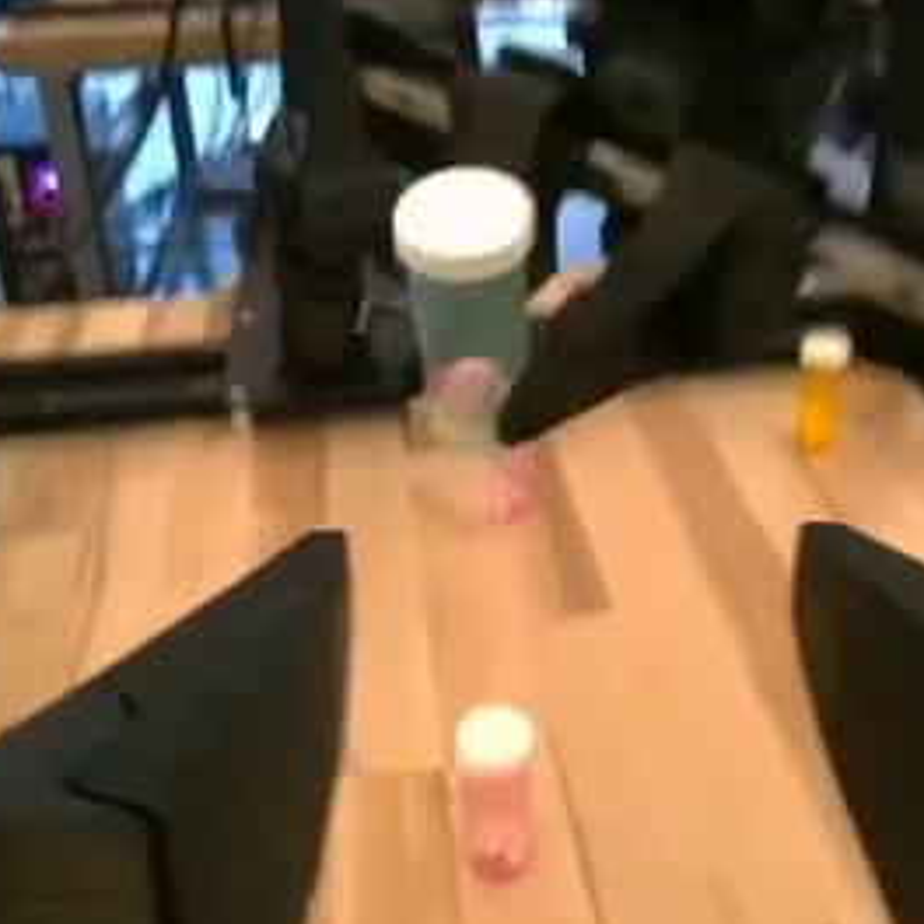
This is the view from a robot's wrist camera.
Which sits closer to the frame's left border: the small bottle at pixel (824, 400) or the white cap at pixel (467, 208)? the white cap
If you number the objects in this photo along a horizontal line so that the white cap at pixel (467, 208) gets a smaller number than the small bottle at pixel (824, 400), do you start counting from the left or right? left
Which fits the blank to make this false, closer to or farther from: 'the white cap at pixel (467, 208) is ___ the camera than the small bottle at pixel (824, 400)'? farther from
